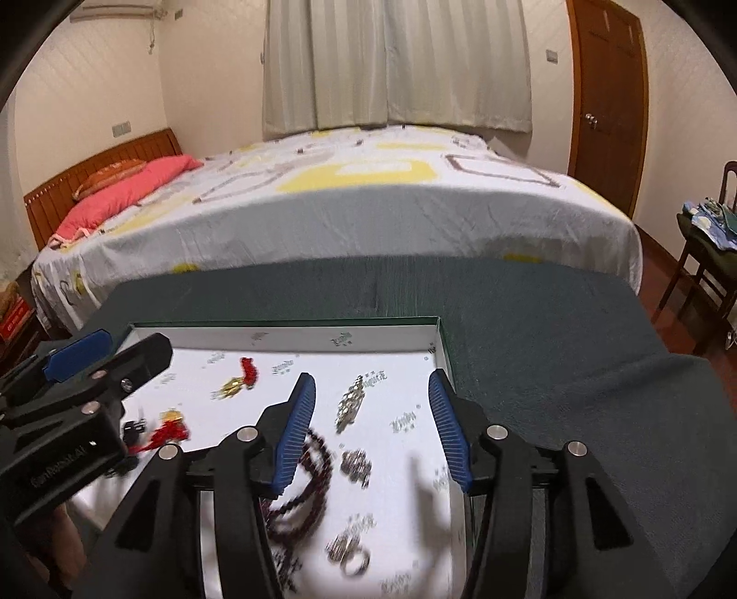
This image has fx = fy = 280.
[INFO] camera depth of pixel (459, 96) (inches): 47.5
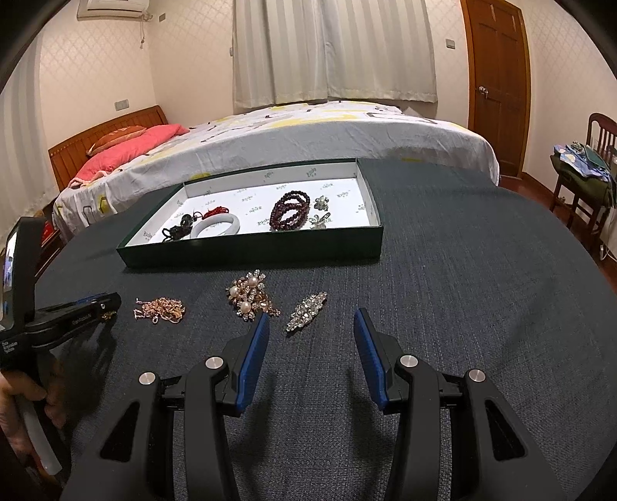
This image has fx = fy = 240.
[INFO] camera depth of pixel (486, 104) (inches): 52.2
